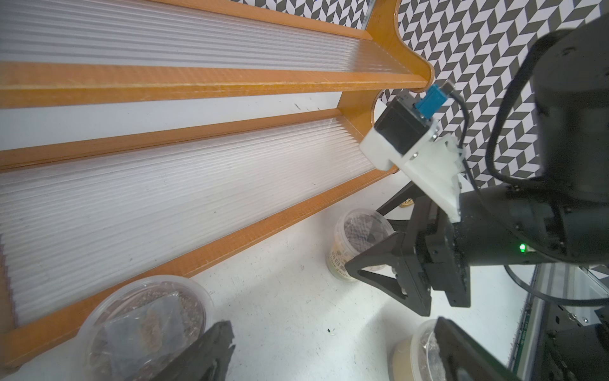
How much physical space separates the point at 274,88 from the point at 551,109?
161mm

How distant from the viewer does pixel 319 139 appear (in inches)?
16.20

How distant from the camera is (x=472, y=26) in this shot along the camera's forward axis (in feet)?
1.576

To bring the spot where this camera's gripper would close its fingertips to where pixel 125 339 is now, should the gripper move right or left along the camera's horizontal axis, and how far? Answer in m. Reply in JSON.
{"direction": "left", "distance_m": 0.117}

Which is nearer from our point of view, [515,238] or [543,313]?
[515,238]

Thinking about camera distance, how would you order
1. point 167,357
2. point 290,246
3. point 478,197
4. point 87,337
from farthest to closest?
point 290,246, point 478,197, point 87,337, point 167,357

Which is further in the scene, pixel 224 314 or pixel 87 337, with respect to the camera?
pixel 224 314

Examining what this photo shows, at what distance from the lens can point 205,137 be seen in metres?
0.316

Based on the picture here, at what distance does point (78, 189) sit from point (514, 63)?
2.460 feet

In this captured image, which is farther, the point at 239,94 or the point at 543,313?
the point at 543,313

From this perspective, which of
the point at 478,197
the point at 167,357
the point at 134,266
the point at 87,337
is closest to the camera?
the point at 167,357

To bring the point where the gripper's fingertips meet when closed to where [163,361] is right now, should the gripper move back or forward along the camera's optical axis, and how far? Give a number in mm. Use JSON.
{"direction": "back", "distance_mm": 25}

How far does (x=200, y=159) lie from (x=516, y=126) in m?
0.637

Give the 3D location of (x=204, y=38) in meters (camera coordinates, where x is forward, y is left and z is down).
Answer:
(0.176, 0.096, -0.126)

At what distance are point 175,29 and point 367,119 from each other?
13.20 inches

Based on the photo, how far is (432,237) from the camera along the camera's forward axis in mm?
148

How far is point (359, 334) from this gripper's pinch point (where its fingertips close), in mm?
166

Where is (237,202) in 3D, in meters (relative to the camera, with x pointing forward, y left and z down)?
(0.275, 0.107, 0.000)

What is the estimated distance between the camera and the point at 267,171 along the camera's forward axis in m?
0.322

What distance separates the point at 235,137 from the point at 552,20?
0.612 meters

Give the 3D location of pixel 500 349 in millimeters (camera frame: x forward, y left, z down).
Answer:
(280, -237, 181)

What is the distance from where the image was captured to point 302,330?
217 millimetres

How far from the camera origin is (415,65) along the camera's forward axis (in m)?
0.327

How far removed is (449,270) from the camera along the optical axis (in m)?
0.151

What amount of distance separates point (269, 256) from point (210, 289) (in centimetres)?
6.7

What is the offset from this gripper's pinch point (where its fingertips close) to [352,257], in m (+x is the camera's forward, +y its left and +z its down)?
(0.117, -0.031, 0.001)

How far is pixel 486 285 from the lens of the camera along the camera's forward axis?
0.341 metres
